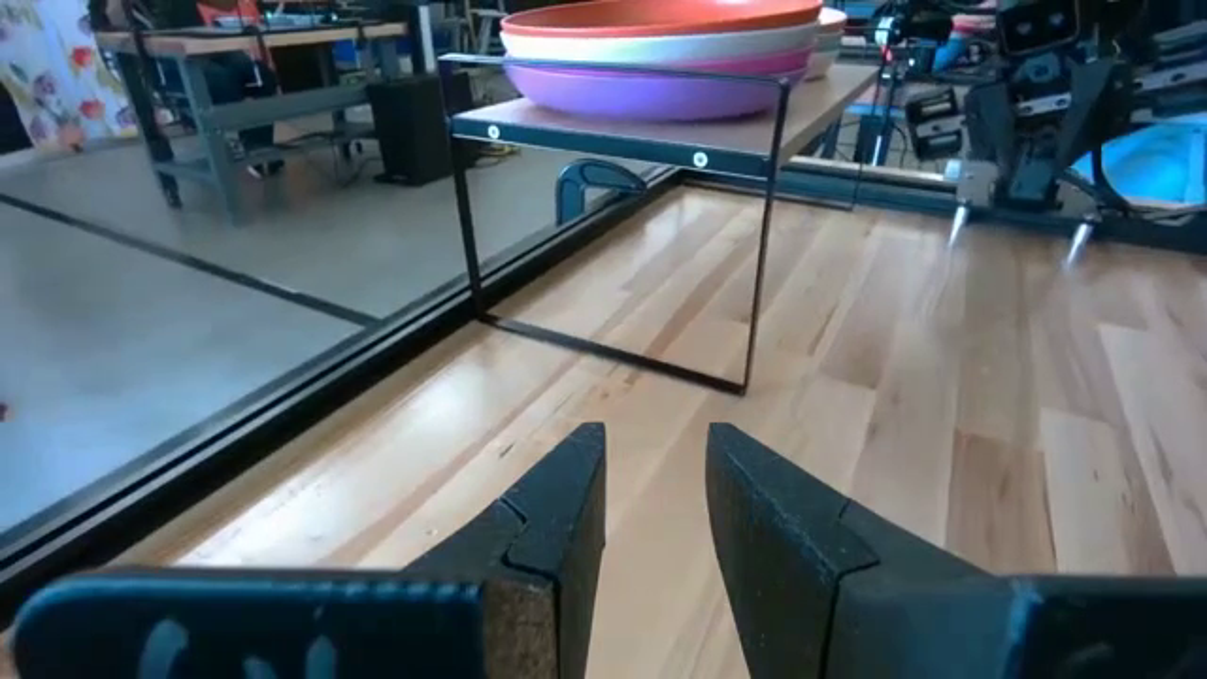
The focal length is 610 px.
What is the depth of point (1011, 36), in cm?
43.7
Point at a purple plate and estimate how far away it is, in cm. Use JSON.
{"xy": [585, 93], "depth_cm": 33.3}
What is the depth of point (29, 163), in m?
4.065
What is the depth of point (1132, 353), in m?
0.415
